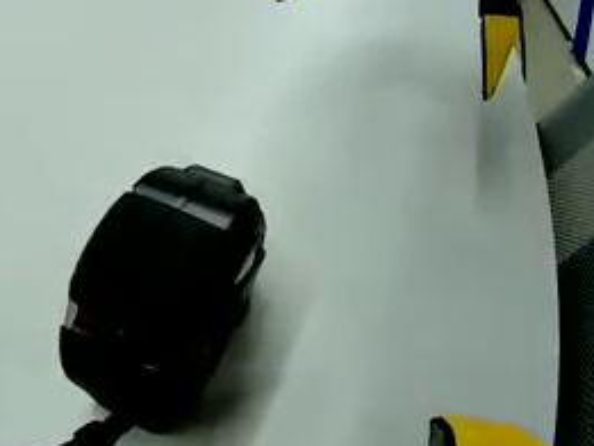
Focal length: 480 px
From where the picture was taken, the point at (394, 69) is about 15.4 inches away.
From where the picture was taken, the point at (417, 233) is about 10.6 inches away.
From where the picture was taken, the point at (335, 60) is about 15.0 inches away.
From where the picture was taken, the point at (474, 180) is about 12.3 inches away.
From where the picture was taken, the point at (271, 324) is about 8.4 inches away.
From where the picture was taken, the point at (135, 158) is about 10.4 inches away.
